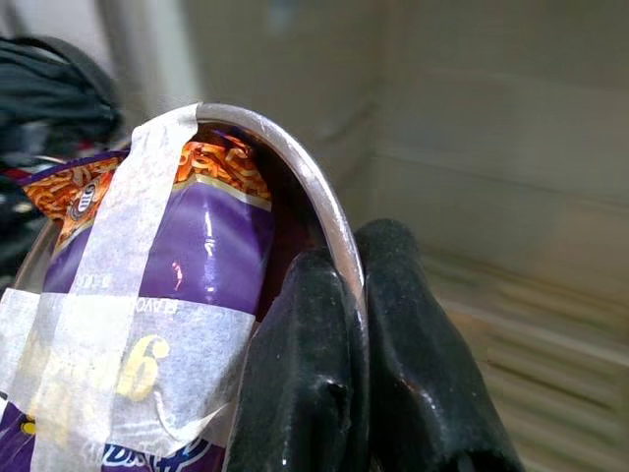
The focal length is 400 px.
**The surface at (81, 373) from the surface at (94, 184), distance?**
6.5 centimeters

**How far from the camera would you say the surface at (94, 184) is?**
13.7 centimeters

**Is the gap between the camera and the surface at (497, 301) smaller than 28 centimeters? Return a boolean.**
false

